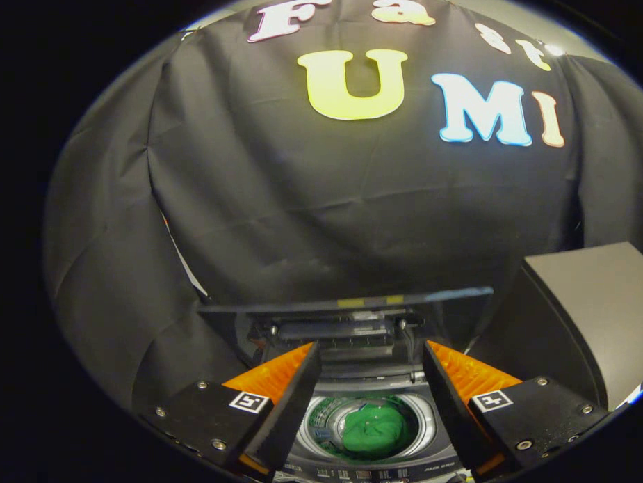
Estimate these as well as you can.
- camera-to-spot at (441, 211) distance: 0.673 m
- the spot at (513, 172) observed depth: 0.560 m
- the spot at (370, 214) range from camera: 0.686 m
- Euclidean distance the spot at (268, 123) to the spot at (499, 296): 1.258 m
